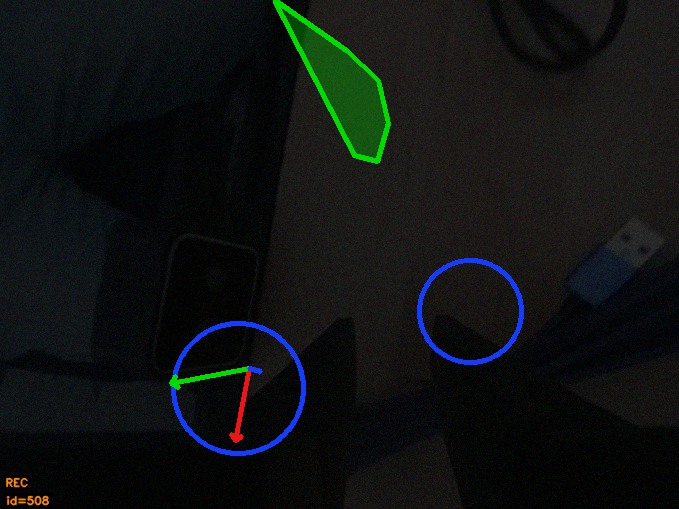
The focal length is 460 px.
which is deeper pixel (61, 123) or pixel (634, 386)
pixel (61, 123)
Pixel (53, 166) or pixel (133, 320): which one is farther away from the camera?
pixel (53, 166)
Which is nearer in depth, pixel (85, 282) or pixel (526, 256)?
pixel (526, 256)
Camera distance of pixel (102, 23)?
18.8 inches
